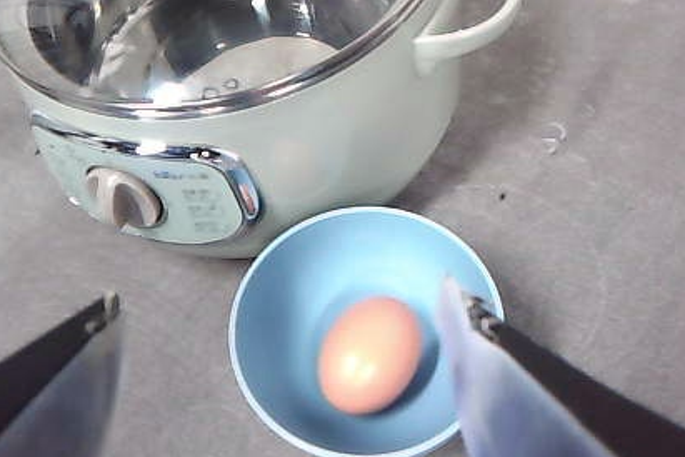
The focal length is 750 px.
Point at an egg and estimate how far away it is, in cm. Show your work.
Location: (372, 346)
Endpoints: (335, 407), (403, 304)
Size in the image = sqrt((403 - 335)**2 + (407 - 304)**2) = 123 px
True size ~ 5.6 cm
Depth = focal length * true size / size in the image = 750 * 5.6 / 123 = 34.1 cm
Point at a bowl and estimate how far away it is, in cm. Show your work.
Location: (339, 257)
Endpoints: (310, 453), (406, 213)
Size in the image = sqrt((406 - 310)**2 + (453 - 213)**2) = 258 px
True size ~ 11.9 cm
Depth = focal length * true size / size in the image = 750 * 11.9 / 258 = 34.6 cm
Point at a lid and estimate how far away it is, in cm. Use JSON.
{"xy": [195, 19], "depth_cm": 47.9}
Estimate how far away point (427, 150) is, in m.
0.402
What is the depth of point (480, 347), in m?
0.113
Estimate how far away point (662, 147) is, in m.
0.425
